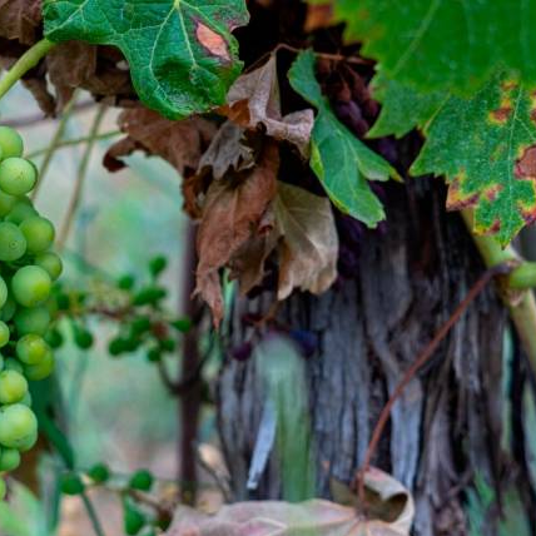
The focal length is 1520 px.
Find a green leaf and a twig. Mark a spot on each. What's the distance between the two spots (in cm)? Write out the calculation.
Green leaf: at (340, 152), depth ≈ 61.3 cm
Twig: at (413, 373), depth ≈ 73.7 cm
Offset in the image plane ≈ 11.2 cm
Depth offset = 73.7 - 61.3 = 12.4 cm
Distance = √(offset in the image plane² + depth offset²) = √(11.2² + 12.4²) = 16.7 cm
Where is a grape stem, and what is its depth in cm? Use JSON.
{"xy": [16, 73], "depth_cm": 61.2}
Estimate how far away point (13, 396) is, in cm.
60.4
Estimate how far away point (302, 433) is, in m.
0.760
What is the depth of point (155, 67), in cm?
57.5
